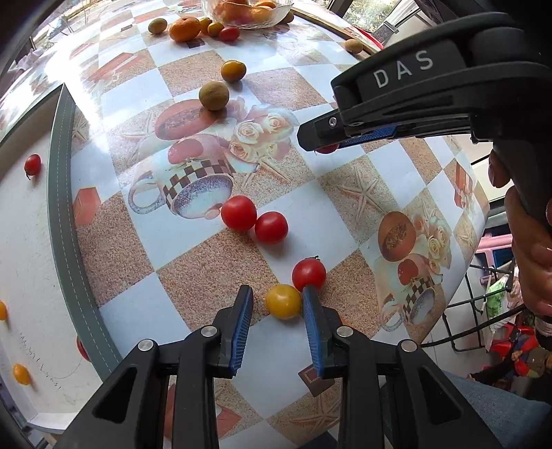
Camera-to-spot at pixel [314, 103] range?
Estimated at 6.8 inches.
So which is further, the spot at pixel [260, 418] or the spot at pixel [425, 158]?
It's the spot at pixel [425, 158].
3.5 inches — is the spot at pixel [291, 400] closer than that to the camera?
No.
